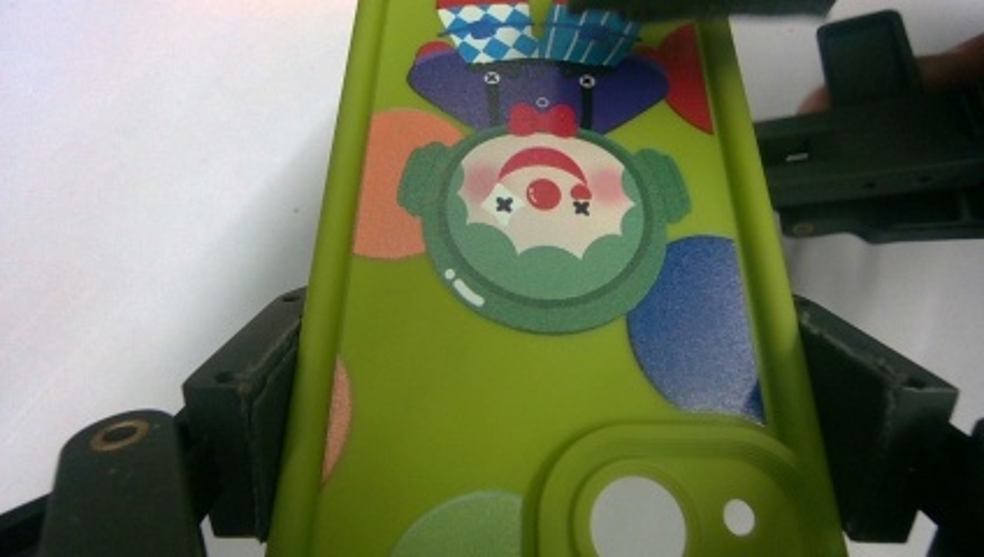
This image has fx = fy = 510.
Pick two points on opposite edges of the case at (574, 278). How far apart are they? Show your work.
Actual size ≈ 6.9 cm
Edges: (312, 278), (787, 278)
Size in pixels = 787 − 312 = 475 px
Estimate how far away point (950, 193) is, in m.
0.12
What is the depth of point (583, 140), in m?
0.08
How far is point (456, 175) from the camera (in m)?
0.08
